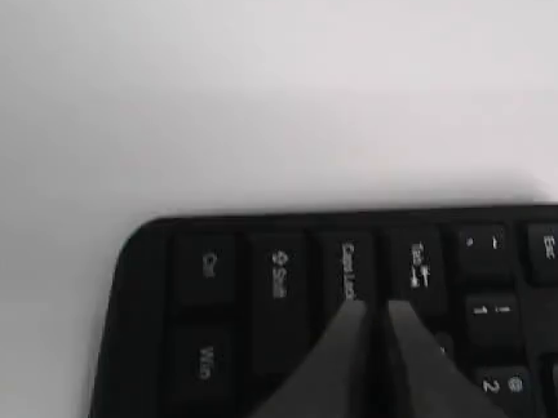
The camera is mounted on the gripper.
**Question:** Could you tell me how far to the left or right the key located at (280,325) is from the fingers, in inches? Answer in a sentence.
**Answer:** The side-to-side move that centers the gripper on the key located at (280,325) is 0.9in left.

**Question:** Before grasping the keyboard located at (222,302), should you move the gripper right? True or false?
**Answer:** false

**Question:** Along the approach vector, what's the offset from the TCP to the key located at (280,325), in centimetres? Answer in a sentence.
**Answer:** To be level with the key located at (280,325), the gripper must still advance 4.3cm.

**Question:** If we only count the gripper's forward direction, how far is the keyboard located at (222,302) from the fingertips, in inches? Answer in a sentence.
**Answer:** The keyboard located at (222,302) lies ahead of the gripper tips, along the gripper axis, by 1.8in.

